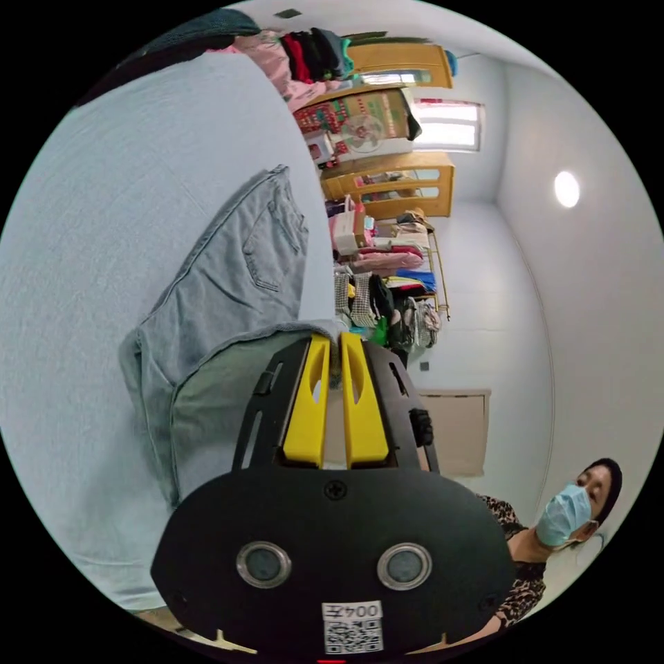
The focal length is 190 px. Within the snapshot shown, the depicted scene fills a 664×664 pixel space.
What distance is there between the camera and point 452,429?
5.659ft

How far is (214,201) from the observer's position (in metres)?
0.23

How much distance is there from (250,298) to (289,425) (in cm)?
29.6

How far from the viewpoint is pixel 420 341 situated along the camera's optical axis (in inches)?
71.18

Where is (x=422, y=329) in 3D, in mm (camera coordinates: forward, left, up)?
(1757, -828, 87)

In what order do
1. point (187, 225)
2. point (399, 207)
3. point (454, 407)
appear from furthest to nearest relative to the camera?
point (399, 207) → point (454, 407) → point (187, 225)

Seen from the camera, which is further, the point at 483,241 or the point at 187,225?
the point at 483,241

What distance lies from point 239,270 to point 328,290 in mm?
446

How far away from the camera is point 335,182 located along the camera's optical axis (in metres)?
2.22

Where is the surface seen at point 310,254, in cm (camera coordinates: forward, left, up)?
(56.1, 7.4, 25.6)

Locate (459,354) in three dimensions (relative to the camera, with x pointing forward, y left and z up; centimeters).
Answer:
(194.9, -140.3, -17.7)

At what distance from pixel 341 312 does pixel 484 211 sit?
3.19 metres

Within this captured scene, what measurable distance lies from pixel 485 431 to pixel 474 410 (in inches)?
11.46

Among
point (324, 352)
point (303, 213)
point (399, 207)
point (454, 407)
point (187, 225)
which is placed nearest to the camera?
point (324, 352)

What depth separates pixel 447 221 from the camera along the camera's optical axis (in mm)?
2427

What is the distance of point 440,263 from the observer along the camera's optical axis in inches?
88.21

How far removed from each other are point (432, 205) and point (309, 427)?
340.0 centimetres

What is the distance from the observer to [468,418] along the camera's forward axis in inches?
66.89

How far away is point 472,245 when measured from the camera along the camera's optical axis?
2216 millimetres

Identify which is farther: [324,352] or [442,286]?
[442,286]

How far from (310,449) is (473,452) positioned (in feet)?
7.92

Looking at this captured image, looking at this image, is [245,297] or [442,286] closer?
[245,297]

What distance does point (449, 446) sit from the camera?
1679 millimetres
